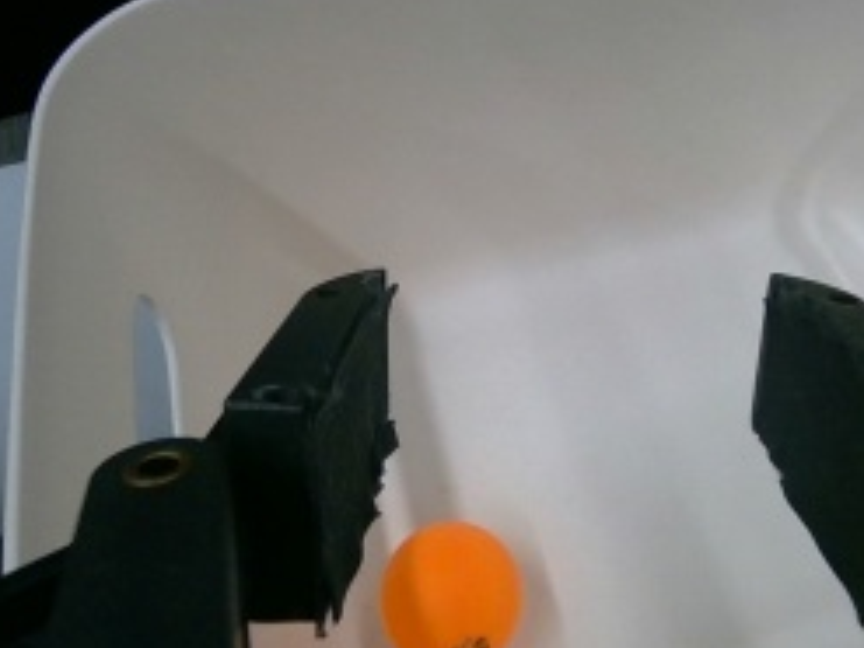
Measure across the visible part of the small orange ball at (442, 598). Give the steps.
True size ≈ 4.2 cm
Endpoints: (379, 598), (522, 598)
Size in pixels = 522 - 379 = 143 px
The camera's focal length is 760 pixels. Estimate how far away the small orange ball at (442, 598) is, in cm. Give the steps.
Distance from the camera = focal length * true size / size in pixels = 760 * 4.2 / 143 = 22.3 cm
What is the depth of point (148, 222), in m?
0.180
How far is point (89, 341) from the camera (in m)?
0.141
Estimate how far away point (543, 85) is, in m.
0.226
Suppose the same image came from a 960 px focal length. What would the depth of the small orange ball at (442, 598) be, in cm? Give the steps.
Distance from the camera = focal length * true size / size in pixels = 960 * 4.2 / 143 = 28.2 cm
